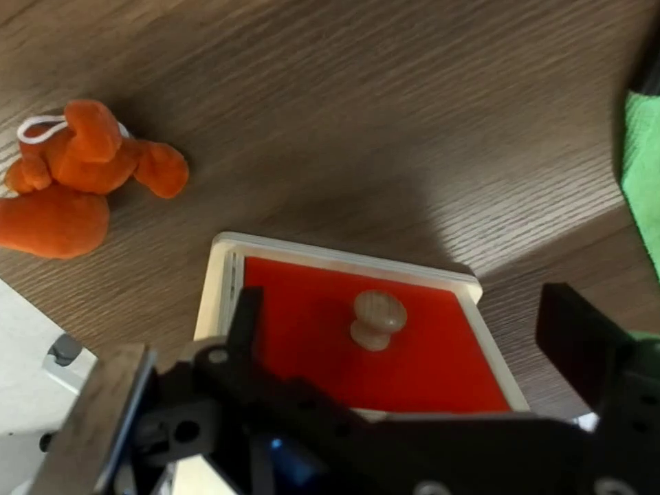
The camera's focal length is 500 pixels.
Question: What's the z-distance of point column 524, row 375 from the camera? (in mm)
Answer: 329

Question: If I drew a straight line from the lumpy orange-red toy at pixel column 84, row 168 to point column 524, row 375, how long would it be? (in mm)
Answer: 283

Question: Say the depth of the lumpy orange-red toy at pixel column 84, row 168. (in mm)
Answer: 190

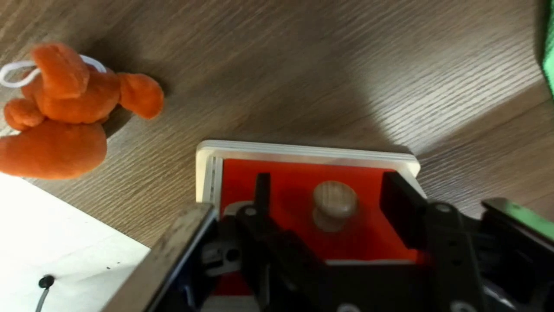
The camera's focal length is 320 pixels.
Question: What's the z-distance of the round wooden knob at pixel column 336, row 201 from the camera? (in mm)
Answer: 157

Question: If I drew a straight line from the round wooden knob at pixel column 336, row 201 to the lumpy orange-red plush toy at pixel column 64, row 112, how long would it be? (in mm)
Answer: 132

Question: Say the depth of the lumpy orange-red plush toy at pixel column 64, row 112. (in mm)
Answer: 144

